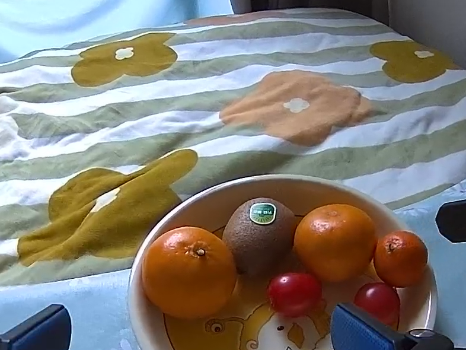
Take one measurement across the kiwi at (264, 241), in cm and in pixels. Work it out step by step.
True size ≈ 4.7 cm
Endpoints: (232, 214), (283, 257)
Size in pixels = √((283 − 232)² + (257 − 214)²) = 67 px
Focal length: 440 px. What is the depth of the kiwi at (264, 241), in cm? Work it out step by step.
Depth = focal length × true size ÷ size in pixels = 440 × 4.7 ÷ 67 = 30.9 cm
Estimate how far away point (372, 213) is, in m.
0.312
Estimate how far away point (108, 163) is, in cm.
75.9
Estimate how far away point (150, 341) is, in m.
0.251
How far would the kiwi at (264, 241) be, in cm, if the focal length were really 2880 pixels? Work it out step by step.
Depth = focal length × true size ÷ size in pixels = 2880 × 4.7 ÷ 67 = 202.0 cm
